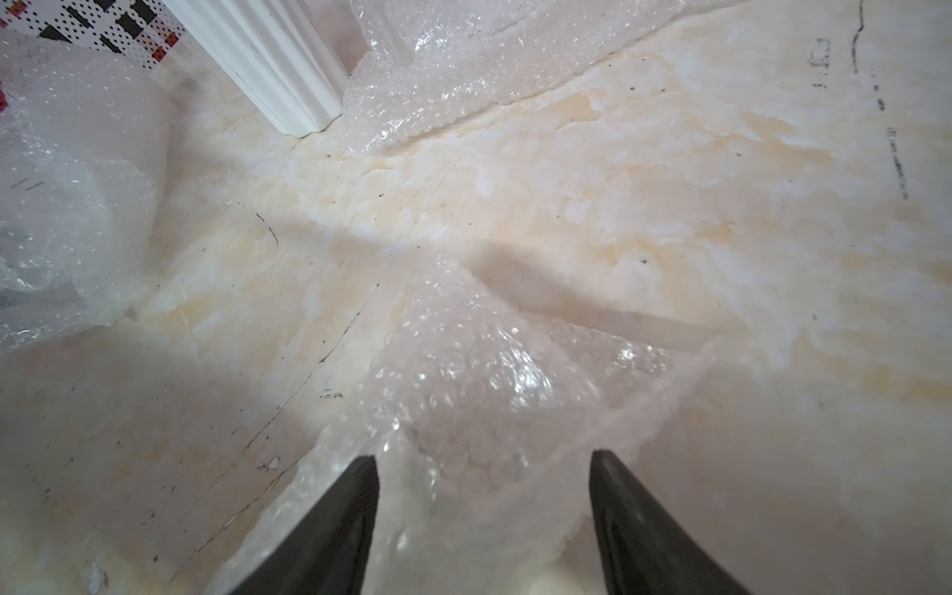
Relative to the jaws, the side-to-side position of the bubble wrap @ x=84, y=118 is 13.3 inches to the left.
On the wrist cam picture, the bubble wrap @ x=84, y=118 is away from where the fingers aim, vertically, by 3.3 inches up.
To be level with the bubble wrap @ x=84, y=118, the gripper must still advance 9.8 inches.
